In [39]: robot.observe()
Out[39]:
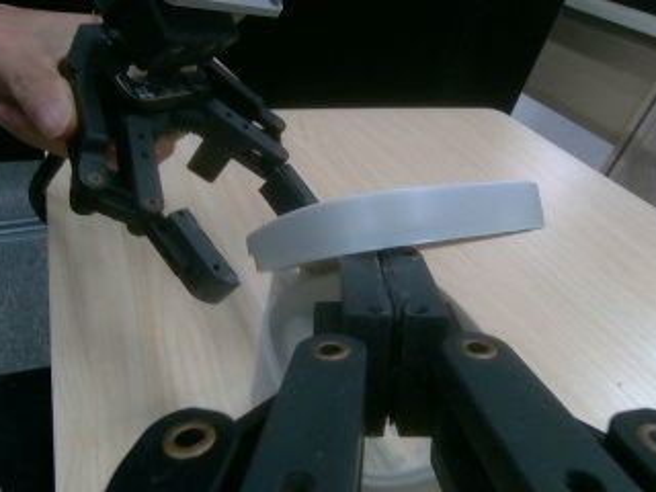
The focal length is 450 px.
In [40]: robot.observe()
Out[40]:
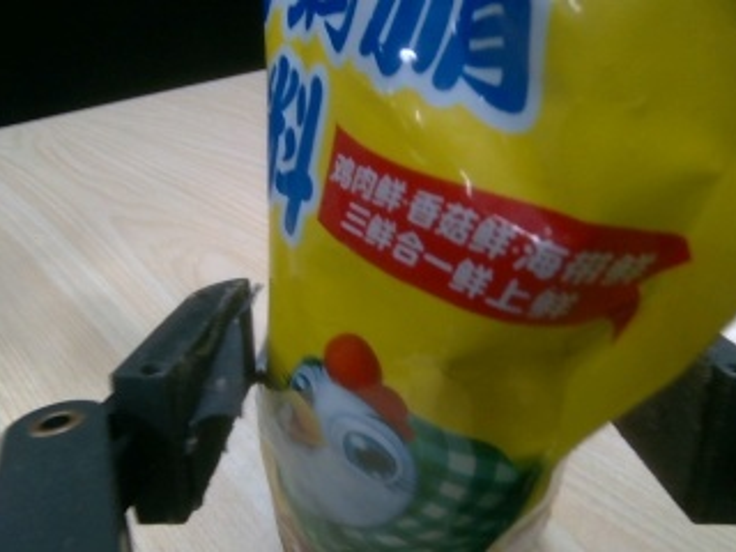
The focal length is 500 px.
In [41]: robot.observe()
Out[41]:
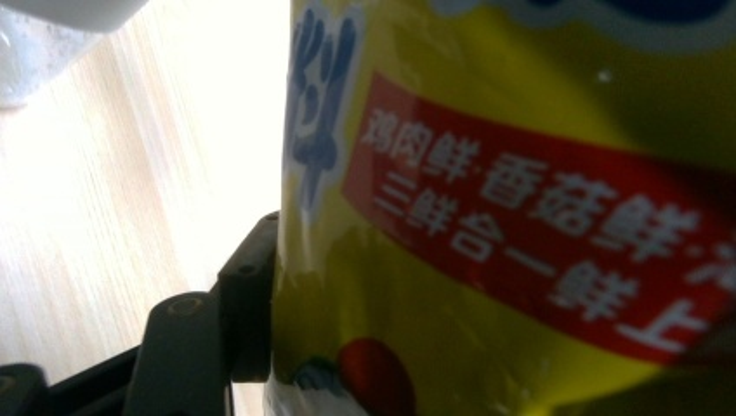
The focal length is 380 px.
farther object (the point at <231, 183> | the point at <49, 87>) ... point at <231, 183>
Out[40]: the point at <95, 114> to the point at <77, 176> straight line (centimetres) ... 17.5
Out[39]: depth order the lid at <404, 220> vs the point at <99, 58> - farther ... point at <99, 58>
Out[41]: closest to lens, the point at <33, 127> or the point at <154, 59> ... point at <33, 127>
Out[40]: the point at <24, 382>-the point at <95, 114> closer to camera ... point at <24, 382>
